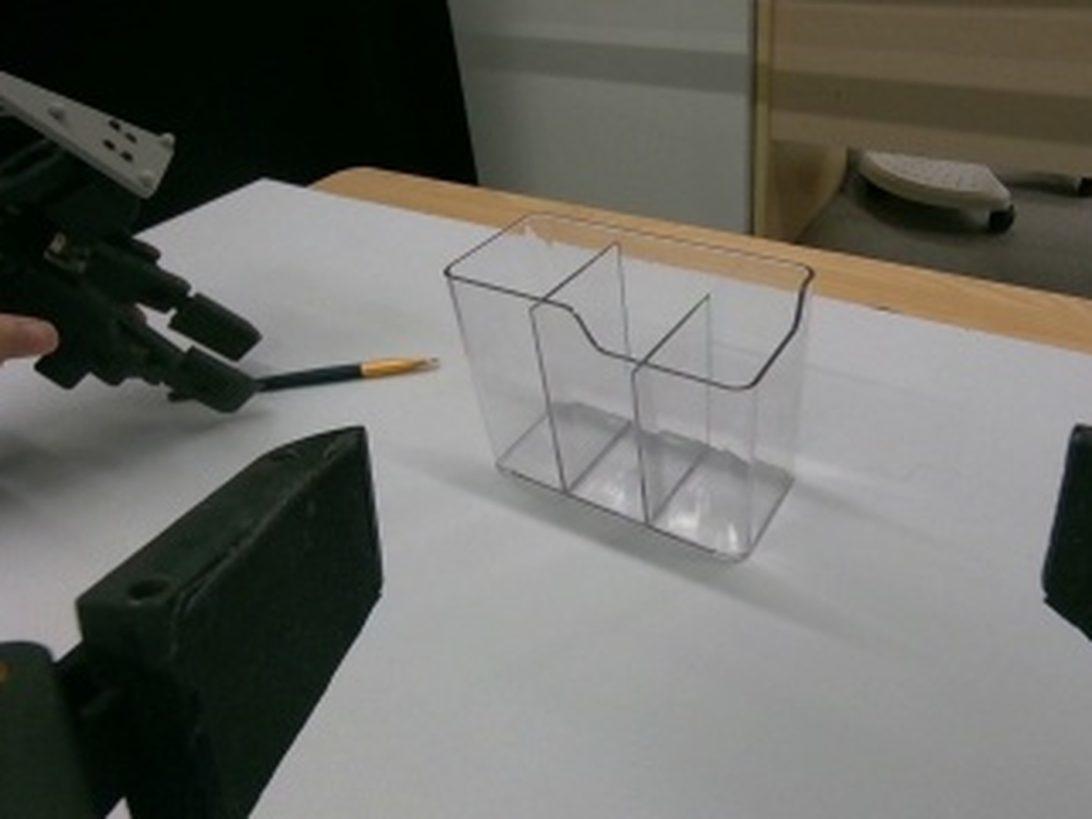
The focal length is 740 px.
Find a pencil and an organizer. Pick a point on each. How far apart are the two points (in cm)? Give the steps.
Pencil: pixel (380, 366), depth ≈ 40.3 cm
Organizer: pixel (633, 329), depth ≈ 31.9 cm
Difference across the image ≈ 13.9 cm
Depth difference = 40.3 - 31.9 = 8.4 cm
Total distance = √(difference across the image² + depth difference²) = √(13.9² + 8.4²) = 16.2 cm
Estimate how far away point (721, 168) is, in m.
1.545
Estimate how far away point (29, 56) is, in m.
1.102
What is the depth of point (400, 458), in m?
0.350
